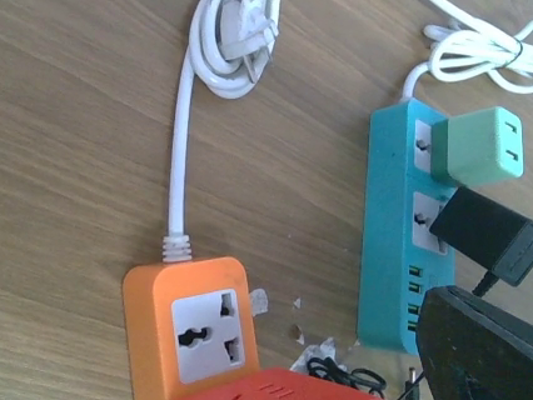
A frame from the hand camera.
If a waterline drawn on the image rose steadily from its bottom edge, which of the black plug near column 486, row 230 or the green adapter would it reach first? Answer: the black plug
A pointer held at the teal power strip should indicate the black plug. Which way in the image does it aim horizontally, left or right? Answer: right
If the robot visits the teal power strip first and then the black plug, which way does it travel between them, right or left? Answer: right
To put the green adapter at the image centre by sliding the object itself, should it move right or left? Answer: left
